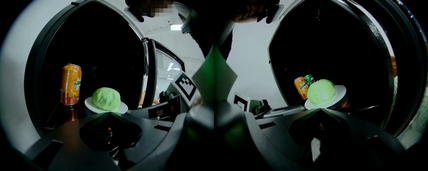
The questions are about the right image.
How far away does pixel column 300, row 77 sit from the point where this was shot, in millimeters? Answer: About 241 mm
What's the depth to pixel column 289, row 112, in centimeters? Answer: About 12.6 cm
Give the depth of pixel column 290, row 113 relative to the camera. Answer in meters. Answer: About 0.126 m
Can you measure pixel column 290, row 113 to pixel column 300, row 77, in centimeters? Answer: About 16.9 cm
